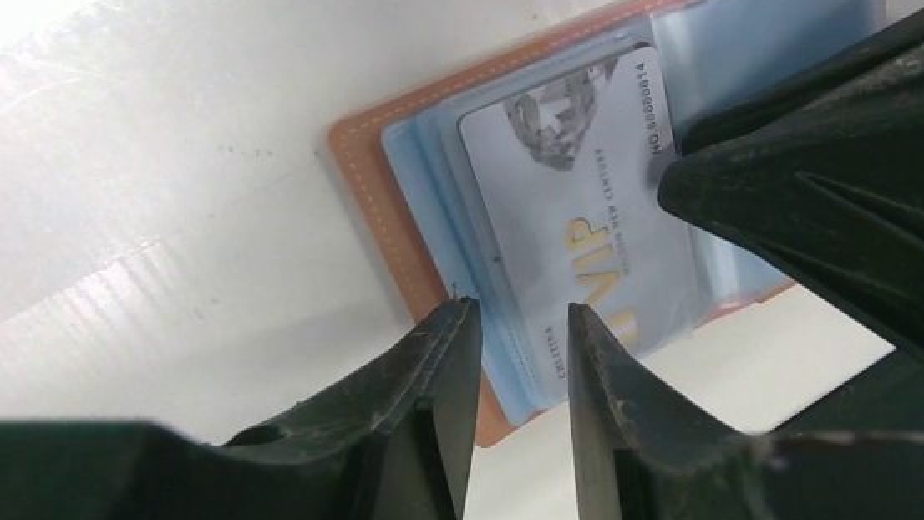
Aligning the TCP with the thin pale credit card requires a shift to the right.
The z-distance from the camera to the thin pale credit card is 165 mm.
